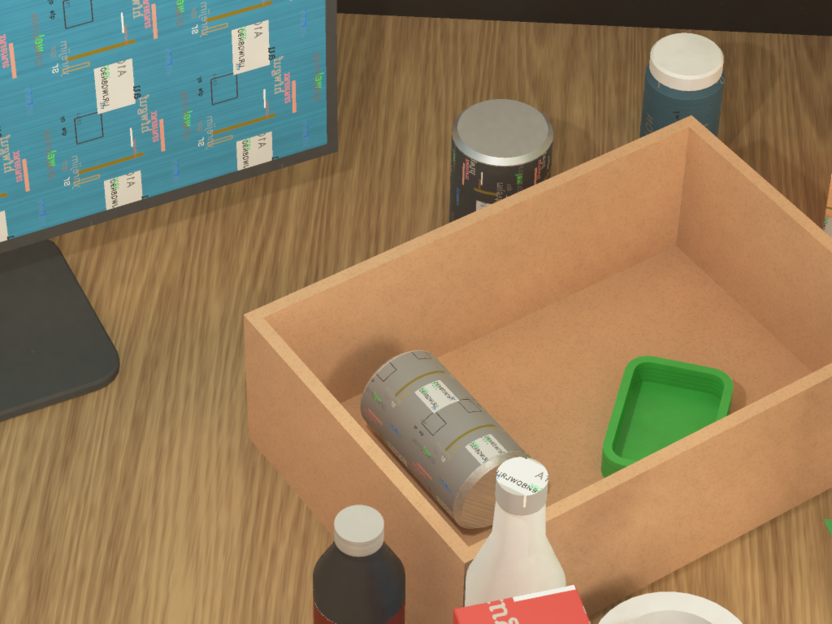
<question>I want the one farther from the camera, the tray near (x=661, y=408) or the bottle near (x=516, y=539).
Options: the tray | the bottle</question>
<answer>the tray</answer>
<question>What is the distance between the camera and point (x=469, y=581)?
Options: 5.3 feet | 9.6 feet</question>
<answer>5.3 feet</answer>
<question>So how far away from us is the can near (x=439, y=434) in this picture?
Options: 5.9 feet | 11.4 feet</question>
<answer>5.9 feet</answer>
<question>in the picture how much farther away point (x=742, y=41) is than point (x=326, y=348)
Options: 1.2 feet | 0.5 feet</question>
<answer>1.2 feet</answer>
